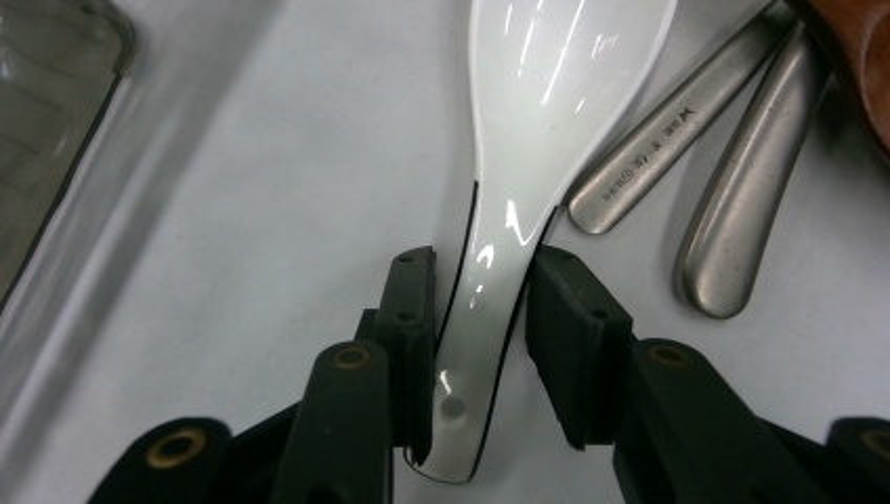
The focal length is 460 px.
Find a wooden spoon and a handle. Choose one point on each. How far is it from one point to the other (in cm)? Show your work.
Wooden spoon: pixel (849, 24), depth ≈ 9.3 cm
Handle: pixel (727, 236), depth ≈ 10.7 cm
Offset across the image ≈ 4.6 cm
Depth offset = 10.7 − 9.3 = 1.4 cm
Straight-line distance = √(offset across the image² + depth offset²) = √(4.6² + 1.4²) = 4.8 cm
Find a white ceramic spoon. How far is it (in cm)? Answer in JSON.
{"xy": [563, 53], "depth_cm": 9.4}
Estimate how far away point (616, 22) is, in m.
0.09
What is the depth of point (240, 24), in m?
0.11
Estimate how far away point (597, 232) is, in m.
0.11
